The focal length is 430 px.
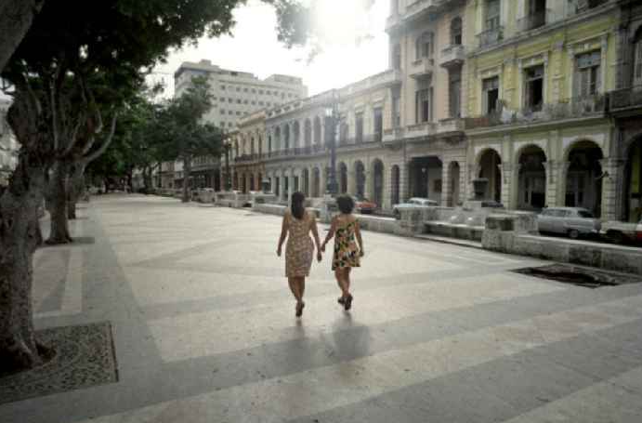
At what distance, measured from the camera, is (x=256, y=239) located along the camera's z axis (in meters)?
13.8

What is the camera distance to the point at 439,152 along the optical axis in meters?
28.0

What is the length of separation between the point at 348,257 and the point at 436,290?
6.88 feet

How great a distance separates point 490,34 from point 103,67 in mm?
22722

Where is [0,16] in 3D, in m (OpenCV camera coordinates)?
(-2.78, -1.69, 3.67)

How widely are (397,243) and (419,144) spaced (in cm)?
1785

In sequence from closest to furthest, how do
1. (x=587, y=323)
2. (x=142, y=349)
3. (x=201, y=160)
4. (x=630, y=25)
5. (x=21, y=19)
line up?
1. (x=21, y=19)
2. (x=142, y=349)
3. (x=587, y=323)
4. (x=630, y=25)
5. (x=201, y=160)

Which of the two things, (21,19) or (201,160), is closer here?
(21,19)

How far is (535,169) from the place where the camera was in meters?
25.3

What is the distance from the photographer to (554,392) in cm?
370

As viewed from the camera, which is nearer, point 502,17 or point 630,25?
point 630,25

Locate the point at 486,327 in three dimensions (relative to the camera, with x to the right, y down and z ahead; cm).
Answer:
(204, 143, 535)

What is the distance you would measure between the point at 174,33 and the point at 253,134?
49352 millimetres

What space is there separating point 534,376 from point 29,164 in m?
5.15

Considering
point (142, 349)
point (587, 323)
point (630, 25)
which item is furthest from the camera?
point (630, 25)

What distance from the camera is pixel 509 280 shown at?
8.06m

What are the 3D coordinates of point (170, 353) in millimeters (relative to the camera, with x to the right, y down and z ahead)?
(-1583, 1494, 4471)

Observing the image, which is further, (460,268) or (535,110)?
(535,110)

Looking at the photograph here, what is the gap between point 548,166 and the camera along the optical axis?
22.1 meters

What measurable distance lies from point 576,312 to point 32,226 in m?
6.76

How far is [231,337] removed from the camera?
4.94 meters

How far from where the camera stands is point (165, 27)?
7.77m

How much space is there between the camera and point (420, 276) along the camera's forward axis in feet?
27.4
